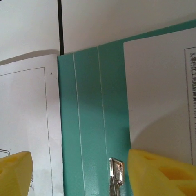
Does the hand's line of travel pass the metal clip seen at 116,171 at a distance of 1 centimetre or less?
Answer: no
